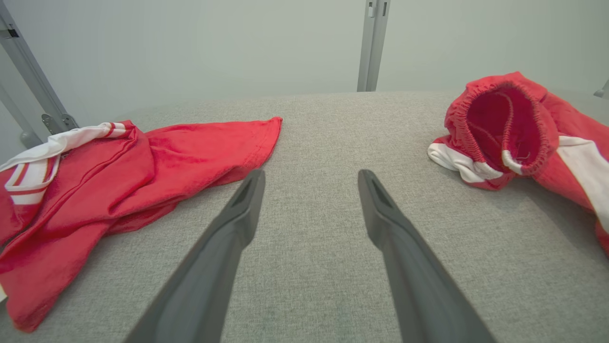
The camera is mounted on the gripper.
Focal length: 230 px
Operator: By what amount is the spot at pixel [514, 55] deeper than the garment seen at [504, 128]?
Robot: Roughly 0.554 m farther from the camera.
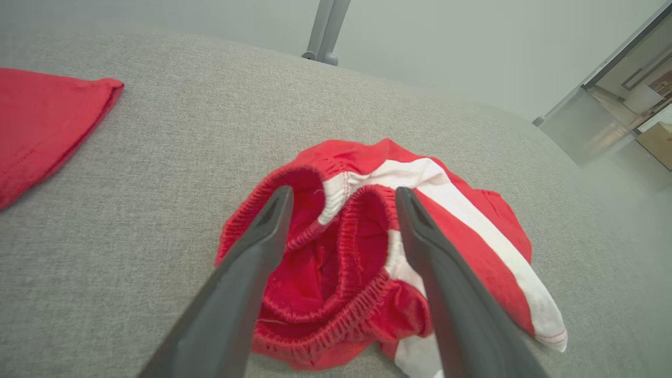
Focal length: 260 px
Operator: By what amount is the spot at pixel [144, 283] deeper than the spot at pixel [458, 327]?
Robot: Roughly 0.063 m farther from the camera.
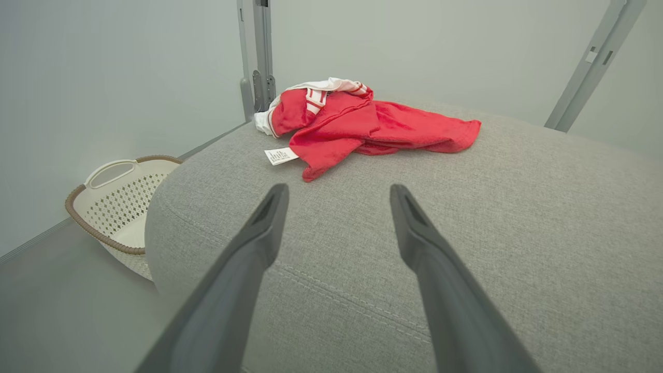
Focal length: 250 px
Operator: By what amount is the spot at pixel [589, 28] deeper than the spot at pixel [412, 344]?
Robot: Roughly 0.394 m farther from the camera.
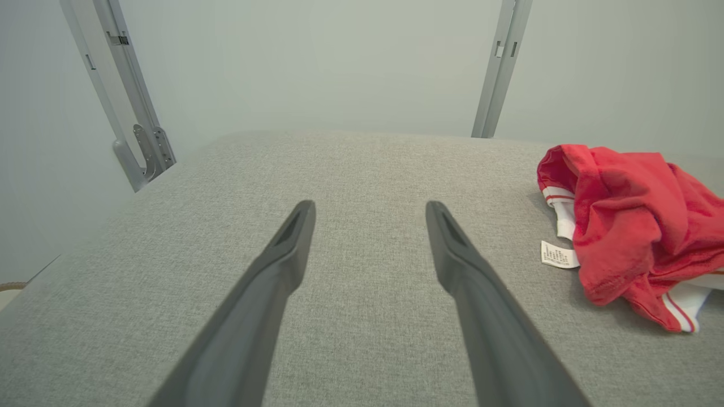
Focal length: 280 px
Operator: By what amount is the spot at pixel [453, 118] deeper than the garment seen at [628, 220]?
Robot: Roughly 0.554 m farther from the camera.
